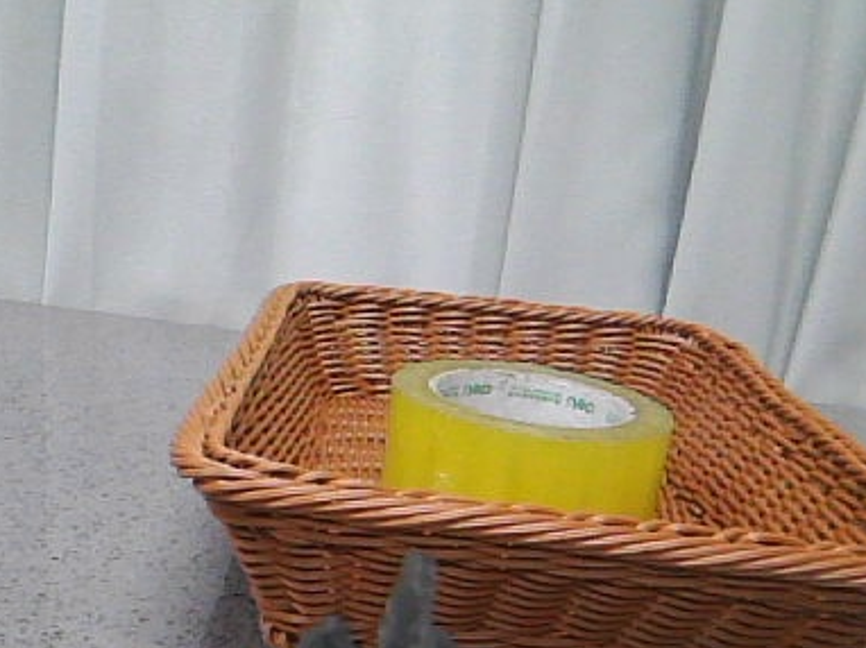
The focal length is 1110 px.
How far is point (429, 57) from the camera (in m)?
0.725
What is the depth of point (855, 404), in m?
0.802
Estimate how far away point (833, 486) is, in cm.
41.2
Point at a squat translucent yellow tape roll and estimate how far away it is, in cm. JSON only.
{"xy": [493, 431], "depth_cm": 39.0}
